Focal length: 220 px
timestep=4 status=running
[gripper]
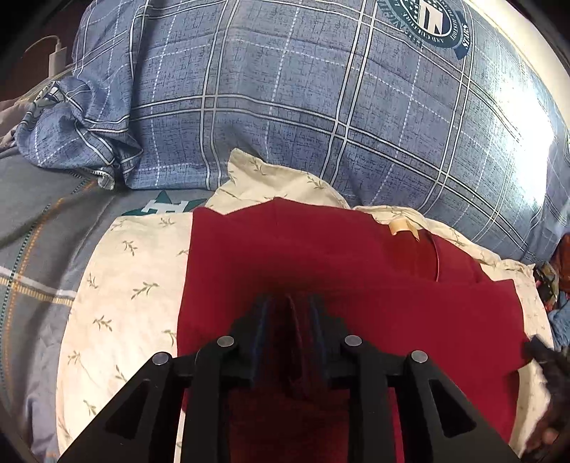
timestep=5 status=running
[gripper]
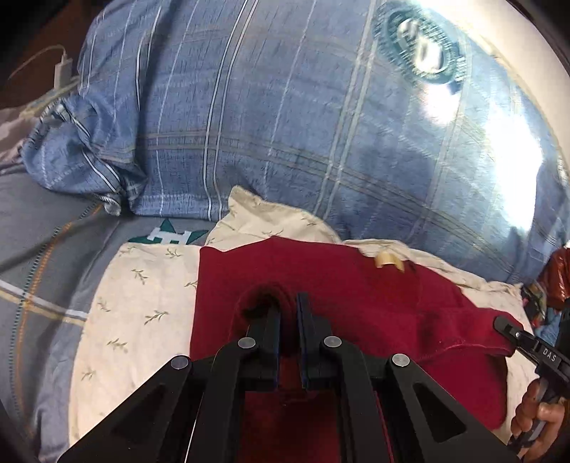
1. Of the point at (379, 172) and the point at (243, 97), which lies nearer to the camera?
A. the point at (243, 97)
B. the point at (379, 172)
A
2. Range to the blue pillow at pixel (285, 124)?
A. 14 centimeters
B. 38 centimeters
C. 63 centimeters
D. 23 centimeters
D
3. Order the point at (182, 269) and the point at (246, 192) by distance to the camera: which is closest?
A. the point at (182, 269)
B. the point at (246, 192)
A
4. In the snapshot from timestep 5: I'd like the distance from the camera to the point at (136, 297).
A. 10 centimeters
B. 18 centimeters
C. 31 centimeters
B
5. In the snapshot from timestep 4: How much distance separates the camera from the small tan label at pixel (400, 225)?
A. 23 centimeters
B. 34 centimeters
A
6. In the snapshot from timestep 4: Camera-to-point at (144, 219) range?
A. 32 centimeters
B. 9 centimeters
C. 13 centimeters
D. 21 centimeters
D
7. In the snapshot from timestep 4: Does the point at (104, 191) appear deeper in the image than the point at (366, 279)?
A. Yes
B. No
A
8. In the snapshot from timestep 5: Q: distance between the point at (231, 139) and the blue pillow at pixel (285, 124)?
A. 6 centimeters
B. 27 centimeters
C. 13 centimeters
A
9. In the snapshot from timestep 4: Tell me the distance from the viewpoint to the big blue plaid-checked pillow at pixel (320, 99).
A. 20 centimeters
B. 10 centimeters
A
